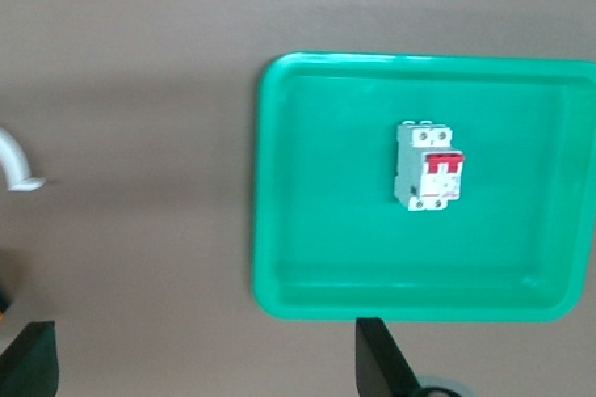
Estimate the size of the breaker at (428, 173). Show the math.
Physical size ≈ 8.0 cm
Opposite edges: (427, 209), (431, 122)
Size in pixels = √((431 - 427)² + (209 - 122)²) = 87 px
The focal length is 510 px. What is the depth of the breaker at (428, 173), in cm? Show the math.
Distance = focal length · physical size / size in pixels = 510 · 8.0 / 87 = 46.9 cm
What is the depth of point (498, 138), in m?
0.505
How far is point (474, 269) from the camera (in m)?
0.531
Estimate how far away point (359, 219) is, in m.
0.517
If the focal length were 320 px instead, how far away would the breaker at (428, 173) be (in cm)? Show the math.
Distance = focal length · physical size / size in pixels = 320 · 8.0 / 87 = 29.4 cm
